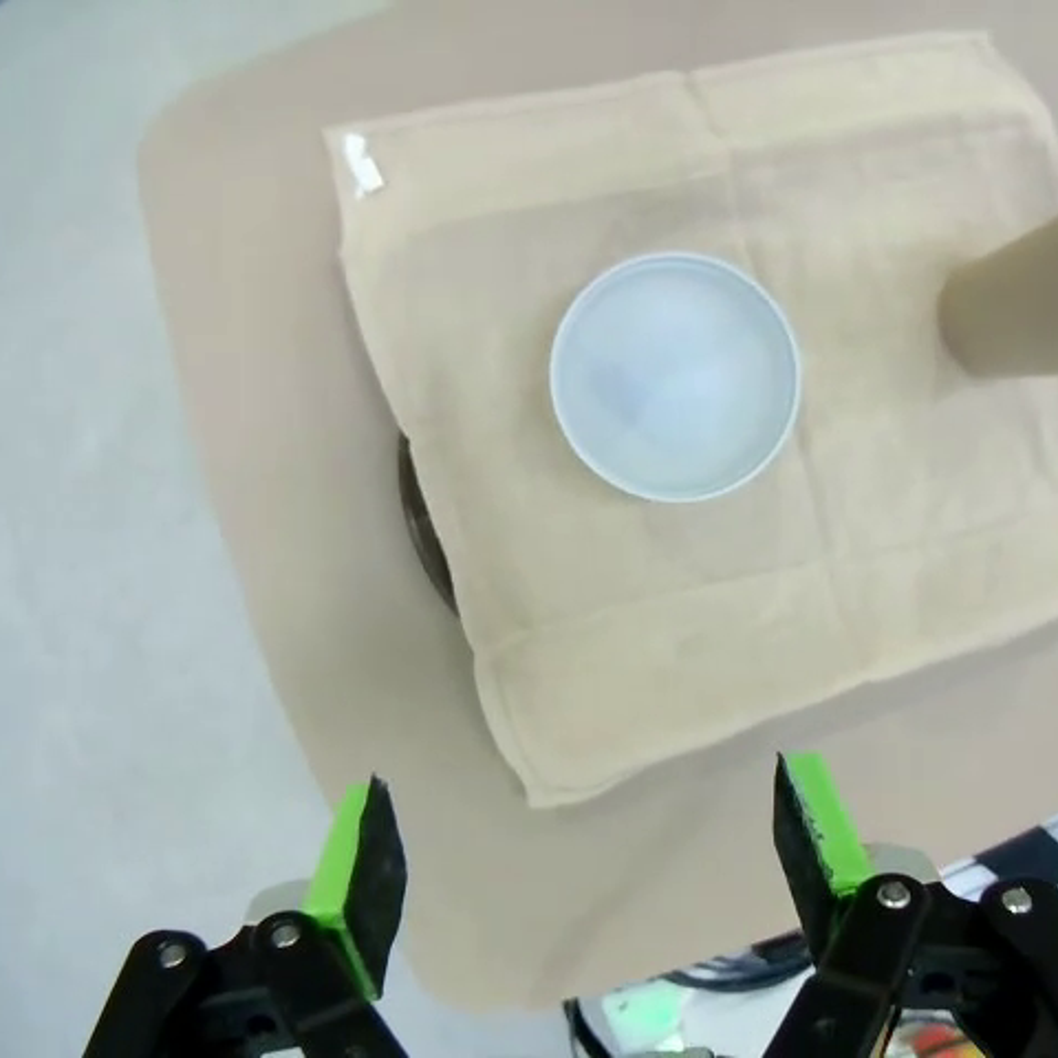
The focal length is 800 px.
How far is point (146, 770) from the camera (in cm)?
125.4
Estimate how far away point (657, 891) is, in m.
0.447
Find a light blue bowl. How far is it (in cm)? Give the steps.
Position in the image: (675, 358)
Edge pixels: (549, 378), (799, 378)
Apparent size = 799 − 549 = 250 px
True size ≈ 12.1 cm
Depth = focal length × true size ÷ apparent size = 800 × 12.1 ÷ 250 = 38.7 cm
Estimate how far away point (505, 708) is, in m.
0.401
